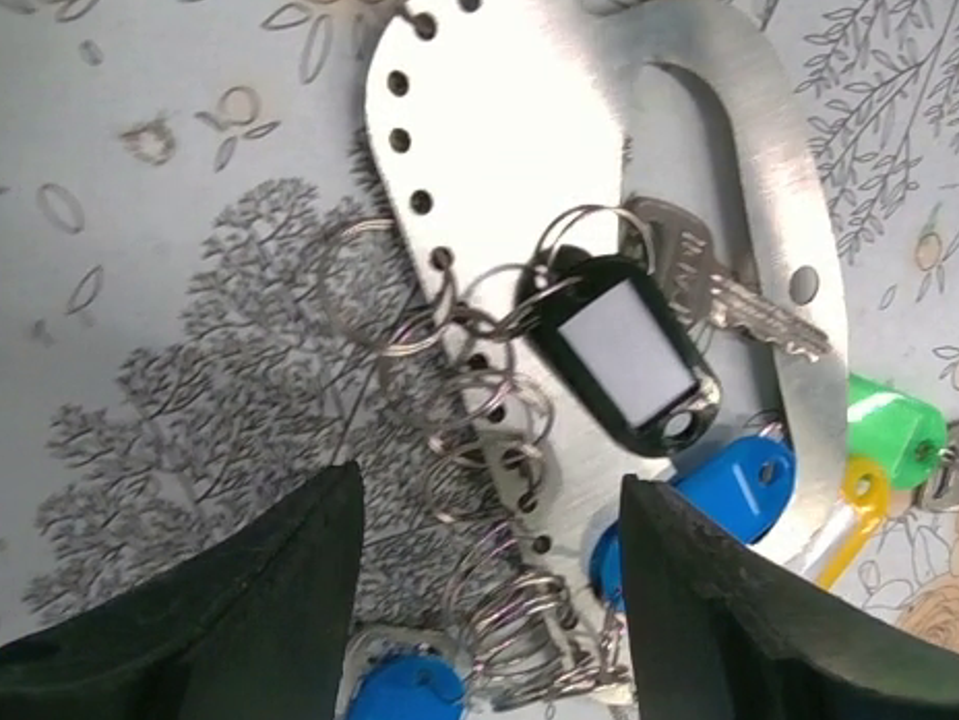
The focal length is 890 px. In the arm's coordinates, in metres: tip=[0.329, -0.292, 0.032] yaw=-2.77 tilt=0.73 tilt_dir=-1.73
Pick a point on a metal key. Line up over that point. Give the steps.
Metal key: pixel (707, 296)
Where the gripper would land: (450, 466)
Gap right in the image ≈ 0.052 m
Gap up in the image ≈ 0.030 m
Image right, in the arm's axes = (cos(yaw), sin(yaw)) = (cos(-2.77), sin(-2.77)) = (-0.932, -0.363)
Image up, in the arm's axes = (-sin(yaw), cos(yaw)) = (0.363, -0.932)
Move = gap right × image right + gap up × image up = 0.052 × (-0.932, -0.363) + 0.030 × (0.363, -0.932) = (-0.038, -0.047) m
Goal = tip + move = (0.329, -0.292) + (-0.038, -0.047) = (0.291, -0.339) m
Distance to move = √((-0.038)² + (-0.047)²) = 0.060 m
Lined up to begin with (within 0.02 m)? 0.060 ≥ 0.02, so no
